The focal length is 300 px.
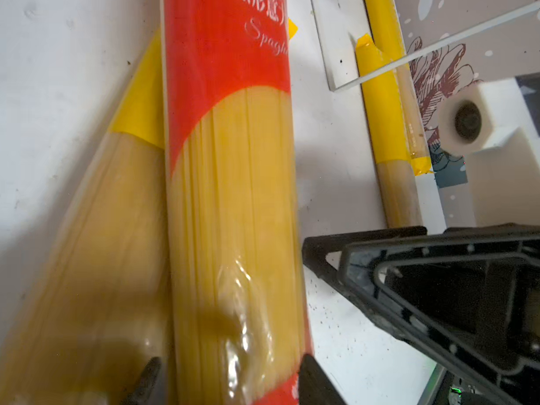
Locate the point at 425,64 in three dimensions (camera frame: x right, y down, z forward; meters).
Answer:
(0.325, -0.277, 0.685)

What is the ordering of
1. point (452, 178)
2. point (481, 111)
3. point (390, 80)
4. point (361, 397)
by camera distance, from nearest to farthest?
point (481, 111) < point (361, 397) < point (390, 80) < point (452, 178)

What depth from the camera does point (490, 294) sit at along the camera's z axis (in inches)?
5.26

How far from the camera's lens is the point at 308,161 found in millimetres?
251

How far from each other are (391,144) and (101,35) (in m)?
0.33

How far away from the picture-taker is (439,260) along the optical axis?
0.423 ft

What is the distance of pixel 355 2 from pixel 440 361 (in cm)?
44.8

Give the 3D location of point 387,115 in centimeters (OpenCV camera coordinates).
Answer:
(13.7, -9.8, 37.7)

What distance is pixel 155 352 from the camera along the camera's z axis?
0.325 feet

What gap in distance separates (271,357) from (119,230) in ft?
0.22

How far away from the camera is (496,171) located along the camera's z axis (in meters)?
0.17

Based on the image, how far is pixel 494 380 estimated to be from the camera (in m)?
0.12

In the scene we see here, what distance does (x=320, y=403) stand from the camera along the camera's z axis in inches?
2.98

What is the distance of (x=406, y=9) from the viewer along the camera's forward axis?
2.290ft

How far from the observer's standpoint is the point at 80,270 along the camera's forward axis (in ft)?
0.29

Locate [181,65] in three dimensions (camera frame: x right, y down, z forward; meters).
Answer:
(-0.033, -0.047, 0.106)

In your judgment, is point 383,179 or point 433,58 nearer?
point 383,179

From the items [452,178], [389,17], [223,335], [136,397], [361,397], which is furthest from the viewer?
[452,178]

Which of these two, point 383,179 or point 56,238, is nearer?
point 56,238

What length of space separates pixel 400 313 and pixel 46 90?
0.526 feet

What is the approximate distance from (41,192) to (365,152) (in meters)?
0.32

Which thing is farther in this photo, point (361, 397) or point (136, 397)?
point (361, 397)

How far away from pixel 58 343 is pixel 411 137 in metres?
0.47
